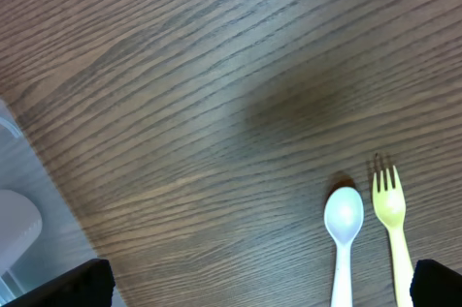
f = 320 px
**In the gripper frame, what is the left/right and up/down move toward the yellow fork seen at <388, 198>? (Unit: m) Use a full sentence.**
The sideways and vertical offset from the gripper's axis to the yellow fork seen at <388, 198> is 0.107 m right and 0.062 m down.

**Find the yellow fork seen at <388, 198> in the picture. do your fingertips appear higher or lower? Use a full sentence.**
In the picture, the fingertips appear lower than the yellow fork seen at <388, 198>.

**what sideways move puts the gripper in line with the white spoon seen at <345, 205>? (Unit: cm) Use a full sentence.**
The lateral move that lines the hand up with the white spoon seen at <345, 205> is 7.1 cm right.

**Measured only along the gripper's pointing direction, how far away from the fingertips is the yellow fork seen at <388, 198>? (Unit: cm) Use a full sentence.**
The forward distance from the fingertips along the gripper's axis to the yellow fork seen at <388, 198> is 15.1 cm.

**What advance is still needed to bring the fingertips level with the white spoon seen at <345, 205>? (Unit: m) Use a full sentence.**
In the gripper's forward direction, the gap from the tips to the white spoon seen at <345, 205> measures 0.149 m.

